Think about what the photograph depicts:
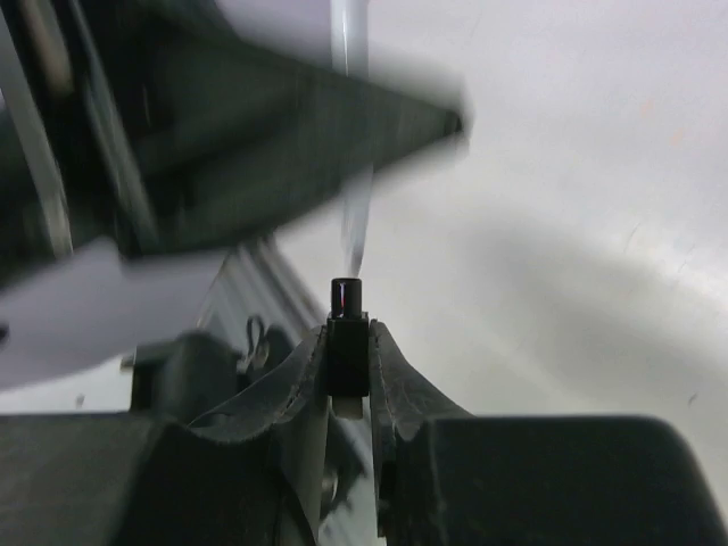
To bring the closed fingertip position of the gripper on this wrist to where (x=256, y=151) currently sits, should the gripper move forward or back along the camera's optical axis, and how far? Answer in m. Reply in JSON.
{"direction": "back", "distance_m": 0.026}

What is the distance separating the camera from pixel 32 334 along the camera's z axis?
1.833ft

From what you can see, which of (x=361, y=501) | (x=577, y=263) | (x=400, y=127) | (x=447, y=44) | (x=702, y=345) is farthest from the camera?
(x=447, y=44)

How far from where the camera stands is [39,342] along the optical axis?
1.863 ft

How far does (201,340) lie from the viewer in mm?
352

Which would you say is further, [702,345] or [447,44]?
[447,44]

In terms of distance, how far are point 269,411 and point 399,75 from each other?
44.6 cm

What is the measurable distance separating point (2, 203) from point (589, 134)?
30.3 centimetres

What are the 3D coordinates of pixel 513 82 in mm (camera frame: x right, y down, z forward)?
(113, -148, 341)

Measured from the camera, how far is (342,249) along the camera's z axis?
456mm

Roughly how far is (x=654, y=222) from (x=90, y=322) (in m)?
0.632

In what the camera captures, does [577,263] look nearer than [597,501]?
No

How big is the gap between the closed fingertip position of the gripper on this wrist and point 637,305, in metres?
0.175

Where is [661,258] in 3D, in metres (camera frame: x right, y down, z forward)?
(0.157, -0.009, 0.236)

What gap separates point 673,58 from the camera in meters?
0.256

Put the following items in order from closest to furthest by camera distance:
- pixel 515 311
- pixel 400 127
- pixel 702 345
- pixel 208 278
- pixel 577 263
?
1. pixel 400 127
2. pixel 702 345
3. pixel 577 263
4. pixel 515 311
5. pixel 208 278

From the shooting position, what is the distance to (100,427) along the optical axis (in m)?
0.034

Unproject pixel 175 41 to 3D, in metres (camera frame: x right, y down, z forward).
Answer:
(-0.053, -0.065, 0.124)

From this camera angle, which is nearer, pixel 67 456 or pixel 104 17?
pixel 67 456

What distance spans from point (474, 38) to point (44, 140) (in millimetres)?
364

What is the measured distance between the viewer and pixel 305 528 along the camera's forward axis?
0.081 meters

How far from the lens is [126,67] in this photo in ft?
0.401

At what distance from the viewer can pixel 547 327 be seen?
0.900ft

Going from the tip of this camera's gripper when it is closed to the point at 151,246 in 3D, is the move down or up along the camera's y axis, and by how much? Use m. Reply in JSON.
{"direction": "up", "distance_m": 0.027}

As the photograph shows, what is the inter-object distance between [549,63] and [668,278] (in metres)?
0.180

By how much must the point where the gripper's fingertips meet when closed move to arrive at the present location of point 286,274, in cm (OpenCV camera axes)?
(-8.9, -2.1, 38.0)

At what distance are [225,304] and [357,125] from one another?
559mm
